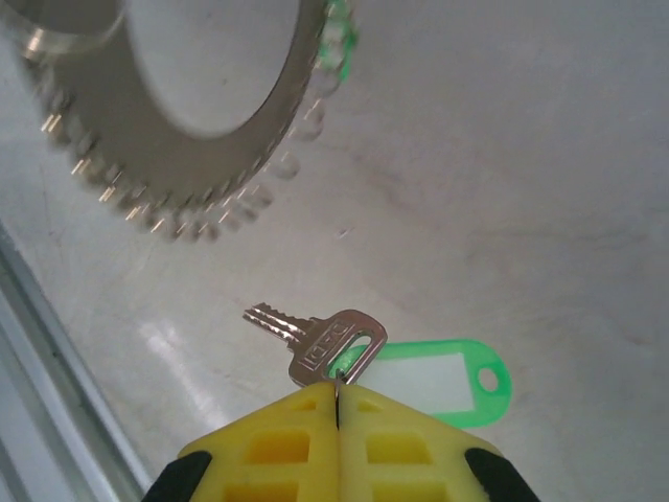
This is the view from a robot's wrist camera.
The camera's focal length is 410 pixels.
what is distance of the key at (319,340) to the camera
A: 215 millimeters B: 107 millimeters
=> B: 107 millimeters
What's nearer the camera in this picture, point (174,477) or point (105,413)?
A: point (105,413) B: point (174,477)
=> B: point (174,477)
distance point (105,413) and point (35,361)
A: 16 millimeters B: 8 millimeters C: 57 millimeters D: 30 millimeters
=> C: 57 millimeters
What's the depth of point (35,361) in this frame?
A: 243 millimeters B: 113 millimeters C: 1123 millimeters D: 522 millimeters
=> A: 243 millimeters
Judge whether point (224,253) lies more than 400 millimeters away from the camera.
A: No B: Yes
=> A: No
Tell me if point (558,371) is beyond 300 millimeters from the camera.
A: No B: Yes
=> A: No
How far is the key at (319,340) to point (41,397)?
A: 424 millimeters B: 219 millimeters C: 113 millimeters
=> B: 219 millimeters
